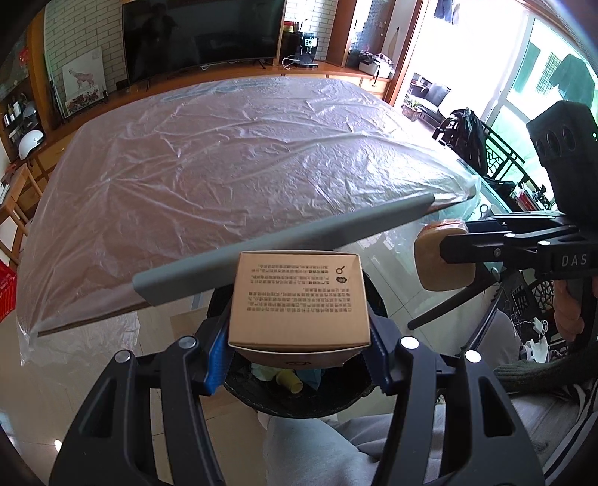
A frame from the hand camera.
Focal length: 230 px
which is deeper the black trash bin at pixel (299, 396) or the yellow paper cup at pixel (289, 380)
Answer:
yellow paper cup
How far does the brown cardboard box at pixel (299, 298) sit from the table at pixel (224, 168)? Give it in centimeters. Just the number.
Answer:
18.4
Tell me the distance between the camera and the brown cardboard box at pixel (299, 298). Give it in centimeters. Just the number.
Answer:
9.1
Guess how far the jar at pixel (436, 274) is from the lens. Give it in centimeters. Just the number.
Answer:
13.5
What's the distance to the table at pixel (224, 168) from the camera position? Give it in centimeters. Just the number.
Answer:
22.3
